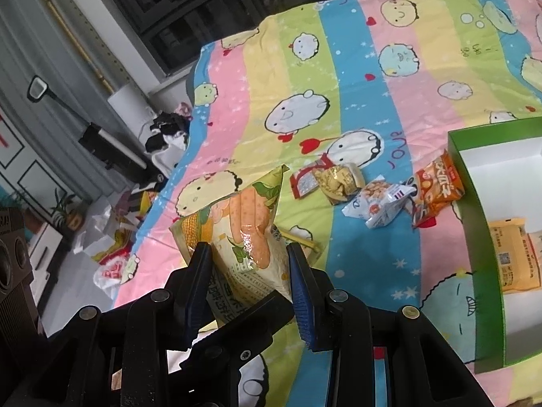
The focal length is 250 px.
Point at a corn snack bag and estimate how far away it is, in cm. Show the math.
Pixel: (246, 232)
Opposite edges: (226, 196), (275, 288)
Size in pixels = √((275 - 226)² + (288 - 196)²) = 104 px
Actual size ≈ 4.7 cm
Depth = focal length × actual size / size in pixels = 250 × 4.7 / 104 = 11.3 cm
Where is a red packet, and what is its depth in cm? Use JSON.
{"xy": [306, 182], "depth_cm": 37.3}
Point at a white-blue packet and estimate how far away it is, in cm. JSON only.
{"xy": [379, 206], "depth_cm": 25.3}
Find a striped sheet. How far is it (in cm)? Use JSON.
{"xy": [391, 71], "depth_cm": 47.7}
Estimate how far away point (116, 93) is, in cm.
102.3
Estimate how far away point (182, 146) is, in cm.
73.6
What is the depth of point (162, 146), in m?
0.78
